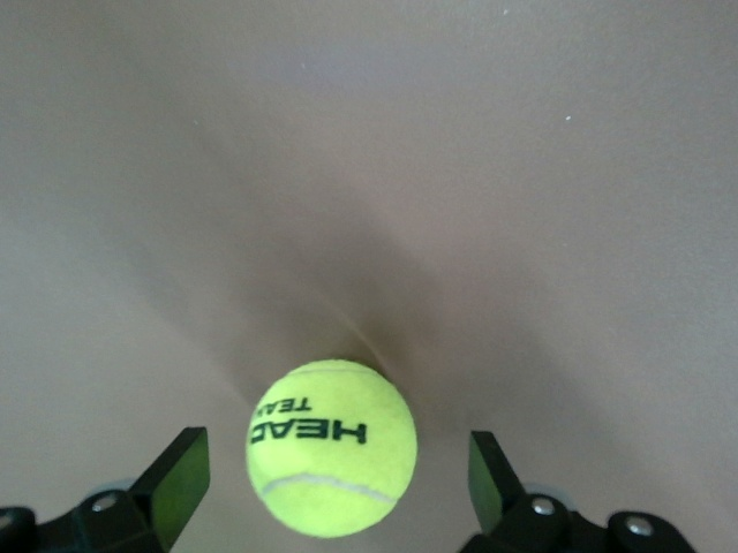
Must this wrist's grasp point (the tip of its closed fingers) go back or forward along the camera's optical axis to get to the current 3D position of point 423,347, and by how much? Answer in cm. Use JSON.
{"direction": "forward", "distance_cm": 3.0}

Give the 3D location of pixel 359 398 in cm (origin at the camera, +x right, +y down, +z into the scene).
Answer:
(-0.4, 4.2, 15.7)

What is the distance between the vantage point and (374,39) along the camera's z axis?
0.162 metres

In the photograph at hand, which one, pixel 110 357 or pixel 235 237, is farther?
pixel 110 357

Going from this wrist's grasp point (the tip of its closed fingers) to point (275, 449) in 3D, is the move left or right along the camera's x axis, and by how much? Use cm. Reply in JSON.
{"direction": "left", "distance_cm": 2.1}

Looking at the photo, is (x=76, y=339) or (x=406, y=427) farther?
(x=76, y=339)

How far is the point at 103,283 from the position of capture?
0.703 ft

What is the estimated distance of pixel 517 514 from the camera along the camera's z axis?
0.102 meters

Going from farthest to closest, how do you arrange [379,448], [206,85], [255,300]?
[255,300], [206,85], [379,448]

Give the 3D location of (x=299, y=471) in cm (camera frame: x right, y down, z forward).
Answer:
(-2.3, 6.2, 14.3)

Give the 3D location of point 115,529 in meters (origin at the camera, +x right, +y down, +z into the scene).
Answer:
(-0.056, 0.055, 0.097)

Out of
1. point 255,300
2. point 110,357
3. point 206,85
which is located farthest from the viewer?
point 110,357

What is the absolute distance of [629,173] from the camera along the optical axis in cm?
16.0

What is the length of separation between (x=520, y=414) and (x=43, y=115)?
24.7 cm

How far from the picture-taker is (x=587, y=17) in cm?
14.9

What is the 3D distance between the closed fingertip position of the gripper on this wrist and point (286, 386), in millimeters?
29

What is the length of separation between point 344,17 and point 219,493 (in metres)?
0.238

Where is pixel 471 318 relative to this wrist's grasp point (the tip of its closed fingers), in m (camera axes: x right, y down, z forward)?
(0.052, -0.043, 0.023)

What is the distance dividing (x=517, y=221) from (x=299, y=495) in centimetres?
12.5

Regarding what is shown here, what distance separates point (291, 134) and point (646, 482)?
0.213 m

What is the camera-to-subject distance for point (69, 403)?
0.241m

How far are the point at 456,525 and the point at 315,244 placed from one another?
0.506ft

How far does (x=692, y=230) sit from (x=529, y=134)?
0.069m

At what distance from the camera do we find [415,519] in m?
0.222

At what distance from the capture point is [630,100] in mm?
153

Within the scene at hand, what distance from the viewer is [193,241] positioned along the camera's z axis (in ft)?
0.653

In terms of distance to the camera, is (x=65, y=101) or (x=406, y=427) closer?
(x=406, y=427)
